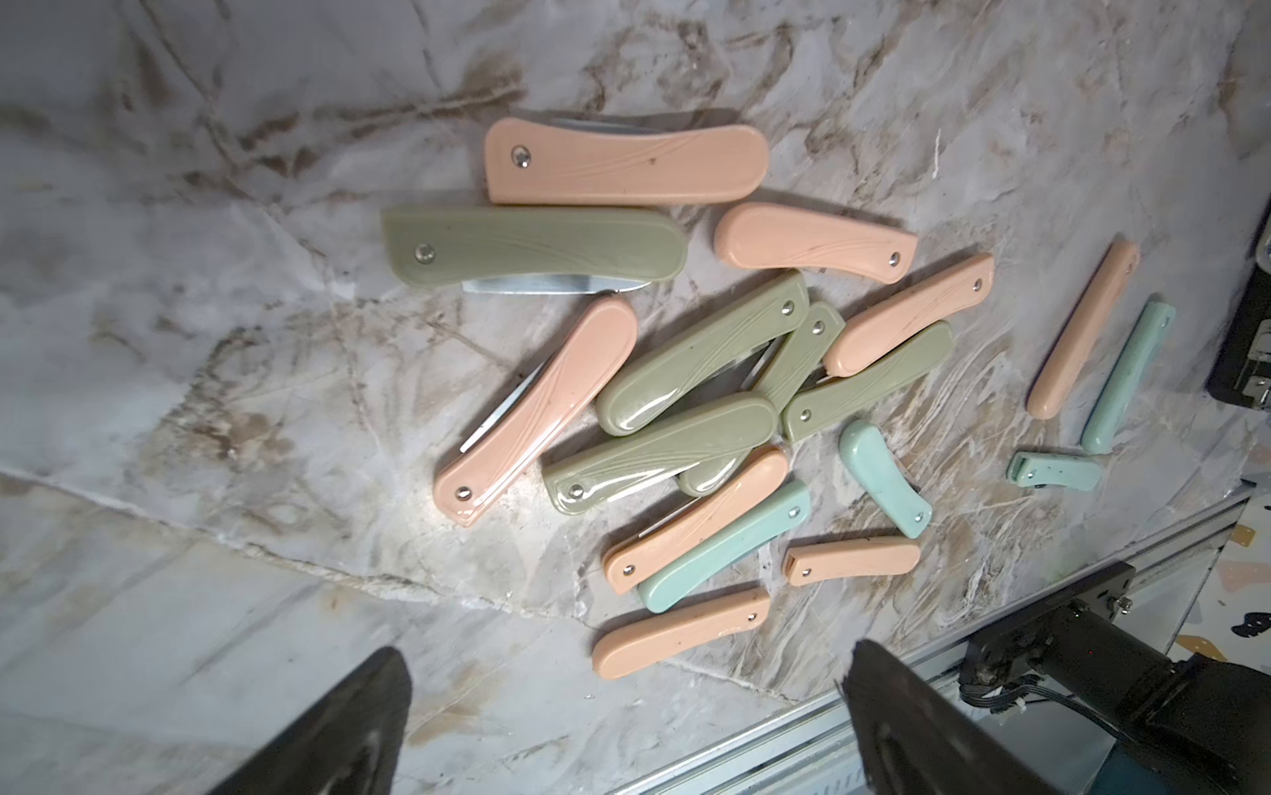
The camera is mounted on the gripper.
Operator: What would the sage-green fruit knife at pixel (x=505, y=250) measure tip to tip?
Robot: 9.6 cm
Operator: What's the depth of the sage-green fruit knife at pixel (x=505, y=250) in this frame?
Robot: 13.9 cm
